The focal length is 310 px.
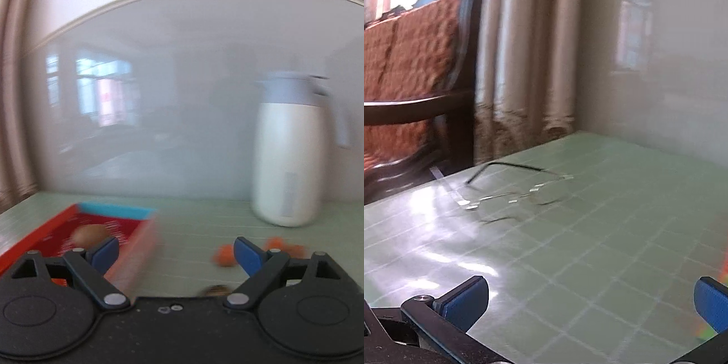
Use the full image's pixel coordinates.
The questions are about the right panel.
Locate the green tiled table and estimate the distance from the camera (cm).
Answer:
[572, 215], 31.9 cm

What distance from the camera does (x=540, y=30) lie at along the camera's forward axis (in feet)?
1.974

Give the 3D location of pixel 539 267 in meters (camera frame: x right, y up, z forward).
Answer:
(-0.006, -0.067, 0.242)

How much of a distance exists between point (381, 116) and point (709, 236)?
1.893ft

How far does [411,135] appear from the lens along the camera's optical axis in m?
0.790

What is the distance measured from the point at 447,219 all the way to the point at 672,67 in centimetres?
47.0

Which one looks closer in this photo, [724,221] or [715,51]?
[724,221]

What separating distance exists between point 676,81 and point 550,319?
49.5cm

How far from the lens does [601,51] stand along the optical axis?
61.4 centimetres

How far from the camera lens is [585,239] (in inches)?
11.02

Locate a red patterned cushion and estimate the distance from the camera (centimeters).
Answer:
(379, 71), 101.6 centimeters

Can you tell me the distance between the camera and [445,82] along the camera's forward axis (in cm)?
72.3

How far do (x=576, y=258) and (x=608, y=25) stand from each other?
522 millimetres

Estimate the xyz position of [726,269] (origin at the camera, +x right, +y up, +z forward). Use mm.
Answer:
(101, -49, 152)

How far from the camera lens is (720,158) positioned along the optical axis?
0.506 meters

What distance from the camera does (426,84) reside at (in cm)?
74.9

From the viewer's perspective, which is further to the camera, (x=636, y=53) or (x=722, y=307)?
(x=636, y=53)

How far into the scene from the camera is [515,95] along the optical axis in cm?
61.7

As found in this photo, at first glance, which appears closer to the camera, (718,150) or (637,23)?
(718,150)
